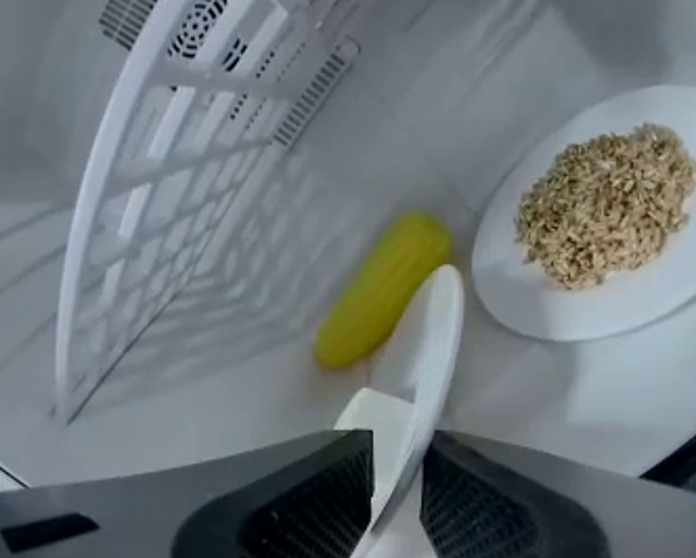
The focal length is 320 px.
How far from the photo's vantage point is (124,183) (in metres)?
0.085

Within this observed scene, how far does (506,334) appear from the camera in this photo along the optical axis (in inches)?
5.30

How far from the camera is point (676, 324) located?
2.83 inches

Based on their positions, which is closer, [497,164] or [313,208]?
[497,164]

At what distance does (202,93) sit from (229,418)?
0.190 metres

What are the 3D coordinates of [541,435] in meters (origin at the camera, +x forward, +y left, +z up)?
(0.097, -0.071, -0.059)

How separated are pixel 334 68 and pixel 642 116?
0.194 metres

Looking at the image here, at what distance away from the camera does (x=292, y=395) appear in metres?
0.248

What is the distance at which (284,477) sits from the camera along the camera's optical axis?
0.071 meters

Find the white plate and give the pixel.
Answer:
(426, 347)

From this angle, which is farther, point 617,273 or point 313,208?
point 313,208

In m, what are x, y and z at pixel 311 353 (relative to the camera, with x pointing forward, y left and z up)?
(0.292, 0.035, -0.069)

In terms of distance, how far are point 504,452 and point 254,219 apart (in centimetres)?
24.1

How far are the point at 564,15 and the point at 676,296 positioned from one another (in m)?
0.205

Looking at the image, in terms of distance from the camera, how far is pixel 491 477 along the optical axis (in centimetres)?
6.6

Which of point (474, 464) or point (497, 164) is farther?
point (497, 164)

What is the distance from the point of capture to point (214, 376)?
217mm

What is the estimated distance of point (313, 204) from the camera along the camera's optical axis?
0.809 feet
